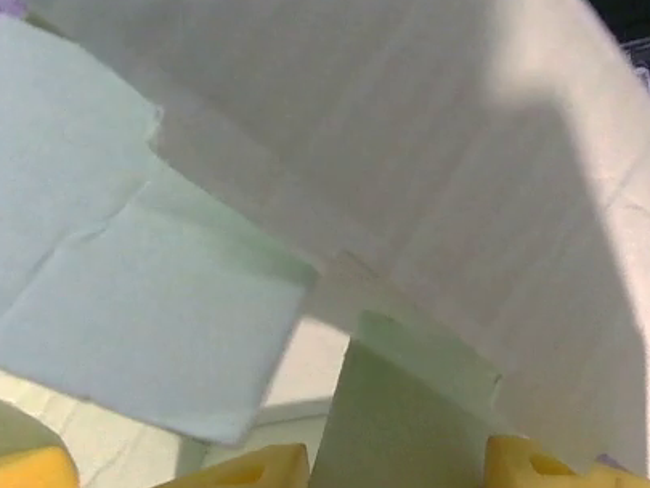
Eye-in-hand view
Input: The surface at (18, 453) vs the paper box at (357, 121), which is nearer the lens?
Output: The paper box at (357, 121).
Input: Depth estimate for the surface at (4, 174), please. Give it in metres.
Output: 0.072 m.
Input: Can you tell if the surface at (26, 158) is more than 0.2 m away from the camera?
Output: Nope.
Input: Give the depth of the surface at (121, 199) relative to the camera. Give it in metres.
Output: 0.073 m.
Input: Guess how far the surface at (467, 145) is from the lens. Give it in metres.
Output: 0.067 m.
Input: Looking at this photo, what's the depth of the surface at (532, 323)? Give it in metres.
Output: 0.076 m.
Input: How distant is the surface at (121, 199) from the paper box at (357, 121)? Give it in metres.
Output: 0.029 m.
